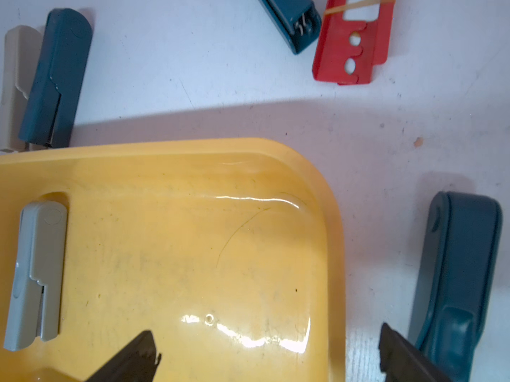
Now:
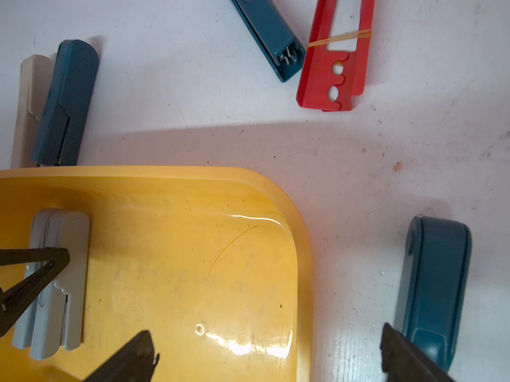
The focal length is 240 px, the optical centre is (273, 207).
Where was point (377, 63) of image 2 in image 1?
[397, 34]
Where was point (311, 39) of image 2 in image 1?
[328, 6]
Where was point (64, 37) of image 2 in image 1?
[53, 7]
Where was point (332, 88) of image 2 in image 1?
[349, 61]
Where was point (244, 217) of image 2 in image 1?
[255, 198]
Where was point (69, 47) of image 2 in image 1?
[59, 16]
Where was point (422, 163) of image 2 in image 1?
[444, 138]
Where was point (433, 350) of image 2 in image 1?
[462, 328]
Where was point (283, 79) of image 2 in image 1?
[297, 50]
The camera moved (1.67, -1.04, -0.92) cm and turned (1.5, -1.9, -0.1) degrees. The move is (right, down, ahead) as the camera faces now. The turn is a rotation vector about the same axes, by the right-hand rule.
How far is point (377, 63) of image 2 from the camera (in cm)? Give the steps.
Same point in image 1: (397, 34)
Lens distortion: small, but non-square pixels can throw off triangulation
Estimated depth: about 18.4 cm
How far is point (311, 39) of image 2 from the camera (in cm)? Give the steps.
Same point in image 1: (328, 6)
Lens distortion: small, but non-square pixels can throw off triangulation
Estimated depth: about 18.8 cm
